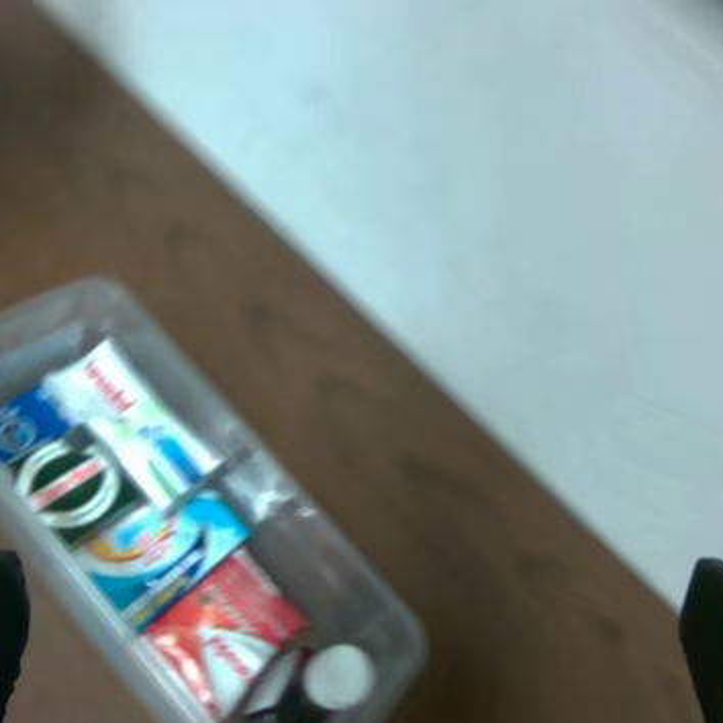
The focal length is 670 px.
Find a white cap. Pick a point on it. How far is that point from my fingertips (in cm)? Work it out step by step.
Where the fingertips would meet: pixel (352, 608), depth ≈ 9.5 cm
White cap: pixel (340, 670), depth ≈ 35.2 cm
Forward = object depth − fingertip depth = 35.2 − 9.5 = 25.7 cm
Right of the fingertips ≈ -0.7 cm
Down from the fingertips ≈ 12.8 cm
Total distance = √(forward² + right² + down²) = √(25.7² + (-0.7)² + 12.8²) = 28.7 cm
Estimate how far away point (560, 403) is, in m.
0.588
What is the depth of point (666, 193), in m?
0.453
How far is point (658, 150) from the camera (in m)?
0.442
